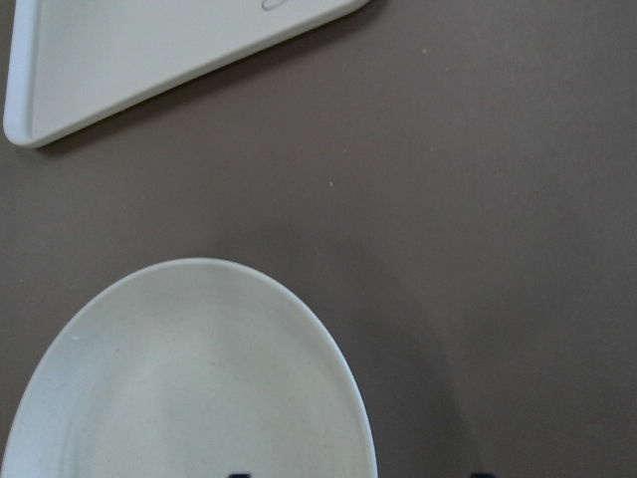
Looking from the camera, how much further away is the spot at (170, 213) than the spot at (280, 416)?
6.1 centimetres
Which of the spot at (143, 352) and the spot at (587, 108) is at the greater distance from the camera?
The spot at (143, 352)
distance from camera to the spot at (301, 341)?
21.8 centimetres
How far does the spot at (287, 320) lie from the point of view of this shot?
22.1 centimetres
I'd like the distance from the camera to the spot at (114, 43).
34.4 centimetres
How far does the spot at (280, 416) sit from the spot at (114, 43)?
29.5 centimetres
